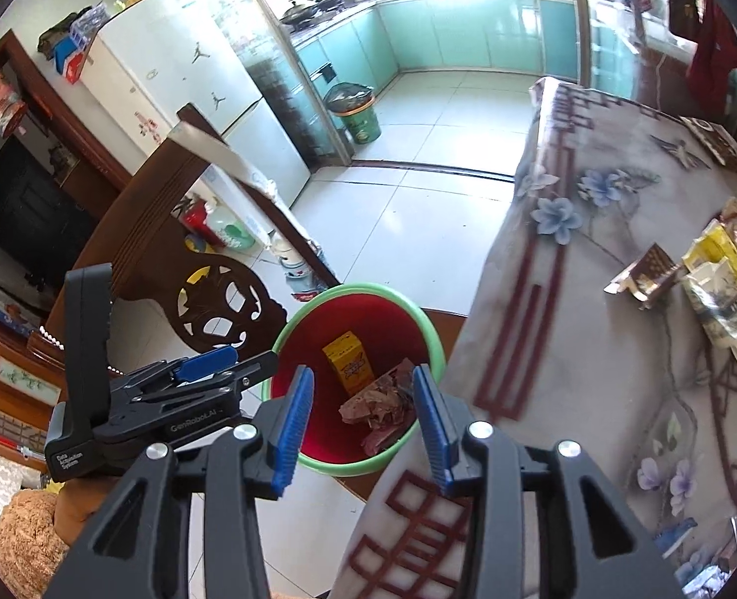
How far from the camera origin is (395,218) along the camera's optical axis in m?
1.356

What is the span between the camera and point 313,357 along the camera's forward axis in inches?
18.90

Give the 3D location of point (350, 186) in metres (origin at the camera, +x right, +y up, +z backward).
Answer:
(-0.095, 0.614, -1.580)

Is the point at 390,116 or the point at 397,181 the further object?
the point at 390,116

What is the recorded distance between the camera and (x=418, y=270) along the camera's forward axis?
3.892 feet

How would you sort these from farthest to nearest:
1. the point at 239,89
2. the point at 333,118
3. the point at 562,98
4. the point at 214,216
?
the point at 333,118 → the point at 214,216 → the point at 239,89 → the point at 562,98

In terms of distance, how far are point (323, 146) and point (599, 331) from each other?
178.7cm

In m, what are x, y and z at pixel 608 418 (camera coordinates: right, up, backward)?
(0.196, -0.097, -0.178)

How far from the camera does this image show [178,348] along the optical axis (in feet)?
4.704

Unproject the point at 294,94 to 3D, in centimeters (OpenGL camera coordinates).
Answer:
(-39.3, 109.6, -132.9)

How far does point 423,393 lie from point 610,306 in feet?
0.772

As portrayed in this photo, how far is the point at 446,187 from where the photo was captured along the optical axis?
134.9 centimetres

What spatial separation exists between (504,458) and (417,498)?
0.184 meters

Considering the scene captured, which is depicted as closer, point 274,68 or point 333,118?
point 274,68

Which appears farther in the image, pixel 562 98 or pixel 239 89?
pixel 239 89

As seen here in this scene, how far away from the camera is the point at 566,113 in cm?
34.2

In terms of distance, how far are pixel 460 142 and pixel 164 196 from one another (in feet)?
5.138

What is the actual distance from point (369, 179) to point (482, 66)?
1545 millimetres

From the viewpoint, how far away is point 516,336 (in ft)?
0.788

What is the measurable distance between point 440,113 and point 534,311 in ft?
6.237

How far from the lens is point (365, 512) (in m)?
0.227

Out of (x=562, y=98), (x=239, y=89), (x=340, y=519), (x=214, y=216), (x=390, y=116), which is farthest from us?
(x=390, y=116)

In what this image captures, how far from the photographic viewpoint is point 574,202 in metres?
0.276
